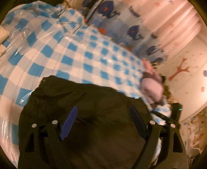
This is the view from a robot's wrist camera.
**Question:** Depth reading at pixel (146, 85) in cm?
**Answer:** 60.7 cm

**Question:** Which is nearer in depth, pixel (157, 53) or the blue-and-white checked bed cover at (72, 54)?
**Answer:** the blue-and-white checked bed cover at (72, 54)

**Question:** How far back from the lens is pixel (156, 95) in cm?
**Answer:** 58.9 cm

